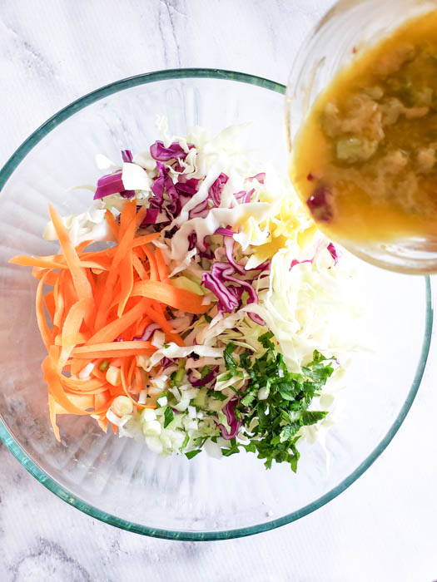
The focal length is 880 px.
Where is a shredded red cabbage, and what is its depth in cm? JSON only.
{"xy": [230, 420], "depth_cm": 50.6}
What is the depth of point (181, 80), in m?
0.529
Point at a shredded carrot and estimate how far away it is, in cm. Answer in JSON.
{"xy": [101, 315], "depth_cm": 49.6}
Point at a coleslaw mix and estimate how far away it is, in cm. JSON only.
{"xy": [240, 295], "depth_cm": 50.0}
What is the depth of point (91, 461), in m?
0.549
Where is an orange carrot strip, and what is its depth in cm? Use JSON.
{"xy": [116, 266], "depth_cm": 49.5}
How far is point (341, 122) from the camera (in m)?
0.413
